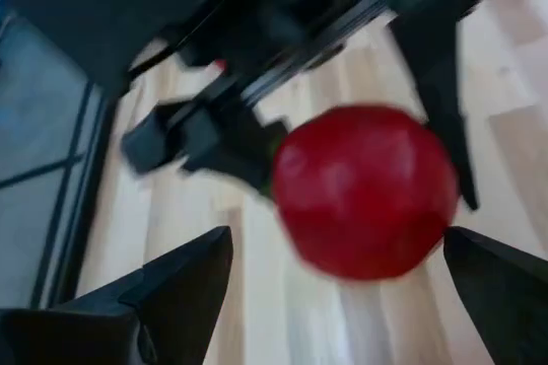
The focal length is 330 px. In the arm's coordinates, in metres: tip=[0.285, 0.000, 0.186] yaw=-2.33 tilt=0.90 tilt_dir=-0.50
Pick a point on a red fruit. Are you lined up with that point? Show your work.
Red fruit: pixel (364, 178)
Going straight down, the gripper lands at: (351, 260)
Error right in the image ~ 0.012 m
Error up in the image ~ 0.018 m
Image right, in the arm's axes = (cos(yaw), sin(yaw)) = (cos(-2.33), sin(-2.33)) = (-0.688, -0.725)
Image up, in the arm's axes = (-sin(yaw), cos(yaw)) = (0.725, -0.688)
Move = error right * image right + error up * image up = 0.012 * (-0.688, -0.725) + 0.018 * (0.725, -0.688) = (0.005, -0.021) m
New position = tip + move = (0.285, 0.000) + (0.005, -0.021) = (0.290, -0.021) m
Distance to move = sqrt(0.005**2 + (-0.021)**2) = 0.022 m
Lined up (within 0.02 m)? 0.022 >= 0.02, so no
